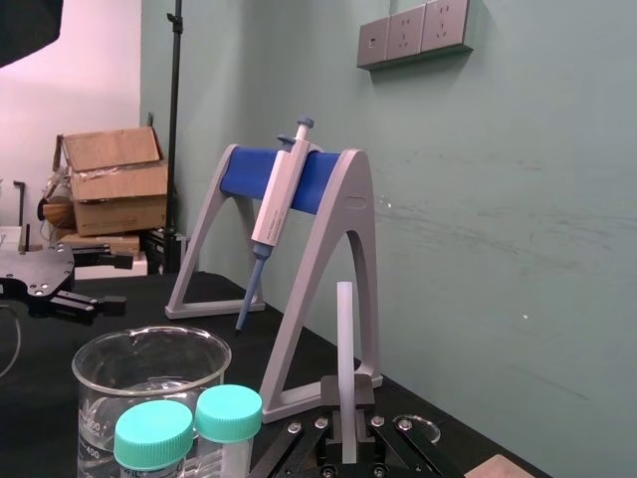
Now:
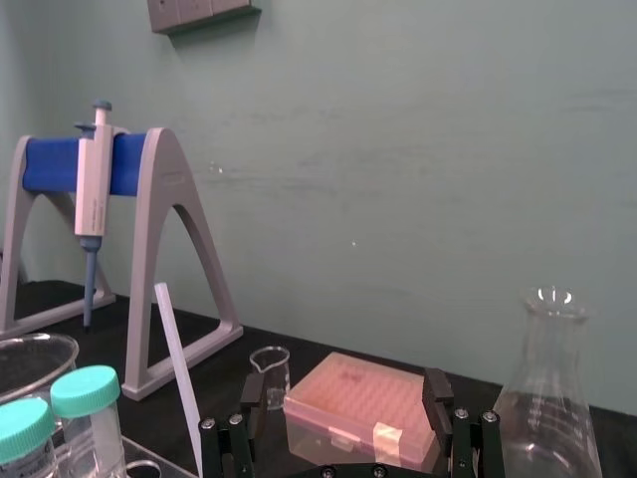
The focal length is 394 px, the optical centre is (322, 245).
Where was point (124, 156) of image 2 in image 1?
[313, 174]
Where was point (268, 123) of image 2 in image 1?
[452, 165]
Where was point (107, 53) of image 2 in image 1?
[312, 84]
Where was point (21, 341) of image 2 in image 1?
[185, 331]
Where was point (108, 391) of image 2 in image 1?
[251, 424]
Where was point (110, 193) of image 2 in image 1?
[291, 207]
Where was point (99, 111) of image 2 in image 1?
[301, 127]
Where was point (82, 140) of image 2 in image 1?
[280, 152]
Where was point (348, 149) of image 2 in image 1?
[545, 207]
